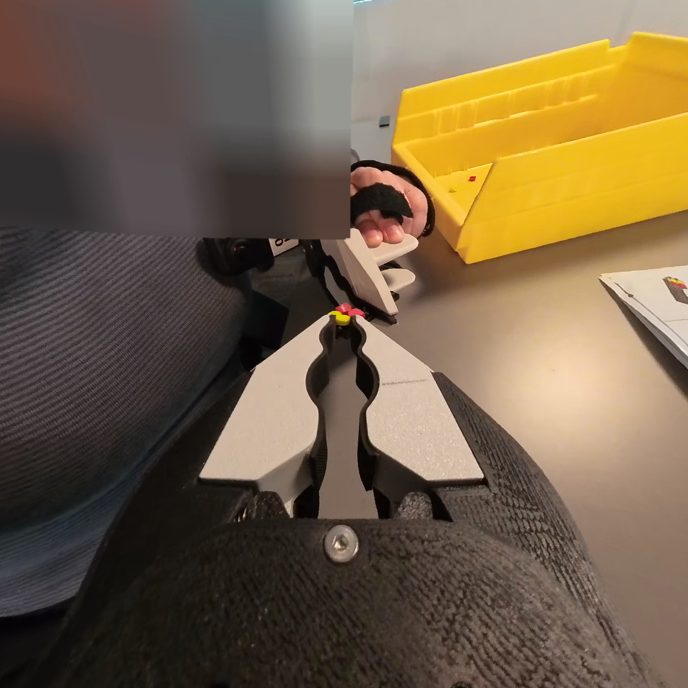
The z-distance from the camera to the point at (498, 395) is 20.9 centimeters.
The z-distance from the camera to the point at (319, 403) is 21.9 centimeters.
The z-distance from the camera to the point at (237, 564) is 4.8 centimeters.
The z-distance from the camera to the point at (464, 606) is 4.3 centimeters.
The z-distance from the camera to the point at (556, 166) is 21.6 centimeters.
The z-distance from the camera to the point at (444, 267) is 29.7 centimeters.
